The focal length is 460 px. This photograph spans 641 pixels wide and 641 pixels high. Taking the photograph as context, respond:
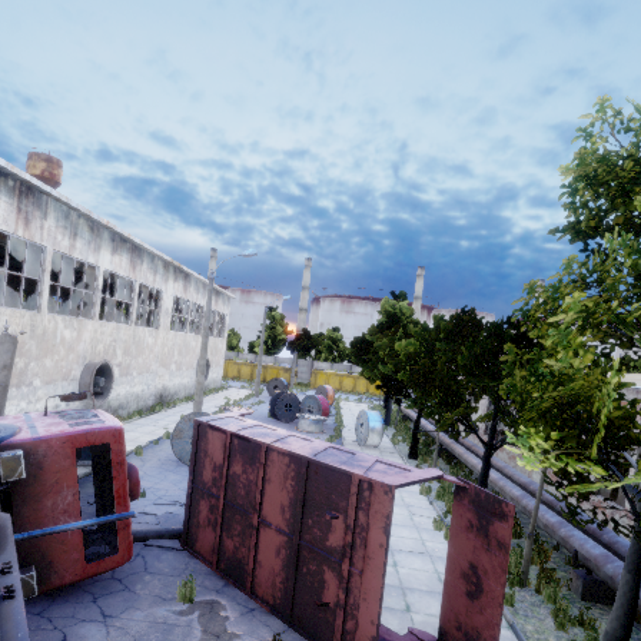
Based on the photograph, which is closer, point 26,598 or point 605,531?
point 26,598

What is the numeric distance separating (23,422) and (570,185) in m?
10.8

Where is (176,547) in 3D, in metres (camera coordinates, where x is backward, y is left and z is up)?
(-10.22, 3.42, -5.41)

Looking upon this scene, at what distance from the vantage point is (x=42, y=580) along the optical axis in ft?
24.3

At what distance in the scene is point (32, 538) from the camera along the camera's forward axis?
6738 mm

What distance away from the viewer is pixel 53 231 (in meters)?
17.9

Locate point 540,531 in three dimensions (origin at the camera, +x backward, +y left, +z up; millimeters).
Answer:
(-15126, -7152, -7003)

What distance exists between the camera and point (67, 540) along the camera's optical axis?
765cm

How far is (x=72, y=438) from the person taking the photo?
773 cm

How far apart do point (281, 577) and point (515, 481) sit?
1232 centimetres

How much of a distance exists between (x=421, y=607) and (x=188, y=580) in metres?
4.84

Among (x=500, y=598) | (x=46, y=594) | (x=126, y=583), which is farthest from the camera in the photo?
(x=126, y=583)

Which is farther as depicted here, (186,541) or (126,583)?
(186,541)

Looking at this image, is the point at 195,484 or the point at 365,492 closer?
the point at 365,492

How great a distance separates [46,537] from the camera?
7.45m

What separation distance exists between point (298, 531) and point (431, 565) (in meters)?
5.23

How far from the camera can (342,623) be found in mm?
7090

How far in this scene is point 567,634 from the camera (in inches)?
356

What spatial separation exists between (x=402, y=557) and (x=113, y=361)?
59.9ft

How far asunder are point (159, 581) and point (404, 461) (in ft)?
53.2

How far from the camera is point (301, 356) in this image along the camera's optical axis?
73.9 m

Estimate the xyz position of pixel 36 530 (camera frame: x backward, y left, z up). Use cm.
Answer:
(-680, 459, -340)

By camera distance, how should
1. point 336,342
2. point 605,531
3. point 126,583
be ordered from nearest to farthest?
point 126,583
point 605,531
point 336,342
